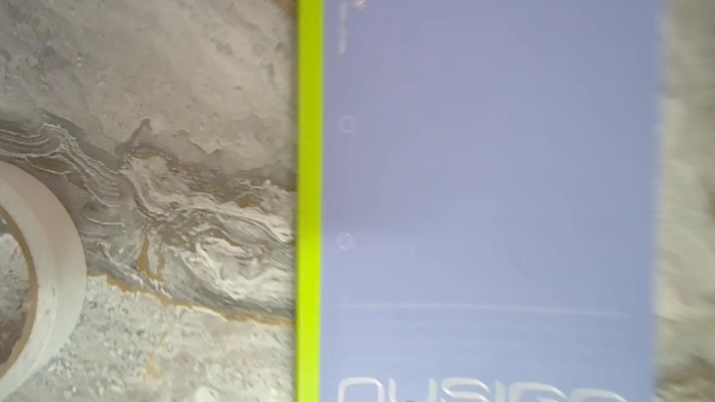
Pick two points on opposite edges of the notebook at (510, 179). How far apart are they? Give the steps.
True size ≈ 17.5 cm
Edge pixels: (297, 175), (657, 182)
Size in pixels = √((657 - 297)² + (182 - 175)²) = 360 px
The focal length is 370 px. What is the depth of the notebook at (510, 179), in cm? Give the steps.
Distance from the camera = focal length · true size / size in pixels = 370 · 17.5 / 360 = 18.0 cm
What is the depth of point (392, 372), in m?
0.172
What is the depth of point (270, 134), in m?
0.161
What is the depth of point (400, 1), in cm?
16.3
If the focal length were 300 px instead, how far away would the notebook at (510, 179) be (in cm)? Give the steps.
Distance from the camera = focal length · true size / size in pixels = 300 · 17.5 / 360 = 14.6 cm
